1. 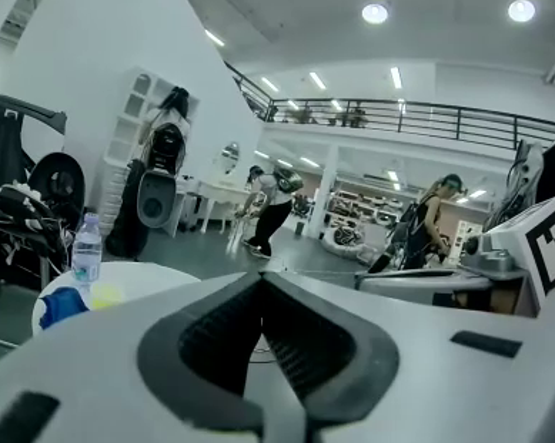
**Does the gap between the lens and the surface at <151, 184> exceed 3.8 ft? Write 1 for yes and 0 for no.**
1

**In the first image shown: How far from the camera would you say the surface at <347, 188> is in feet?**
19.3 ft

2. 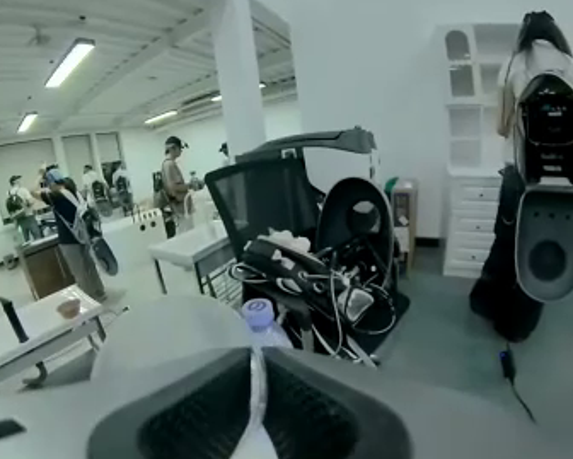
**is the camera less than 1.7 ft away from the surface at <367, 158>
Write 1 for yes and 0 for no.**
0

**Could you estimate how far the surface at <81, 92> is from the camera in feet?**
10.2 ft

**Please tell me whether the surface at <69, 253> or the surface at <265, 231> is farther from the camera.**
the surface at <69, 253>

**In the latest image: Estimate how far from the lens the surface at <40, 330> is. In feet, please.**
2.3 ft

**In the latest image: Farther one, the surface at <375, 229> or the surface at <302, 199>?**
the surface at <302, 199>

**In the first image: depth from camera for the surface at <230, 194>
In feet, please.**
11.1 ft

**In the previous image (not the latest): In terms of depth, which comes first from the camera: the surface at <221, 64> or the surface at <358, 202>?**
the surface at <221, 64>

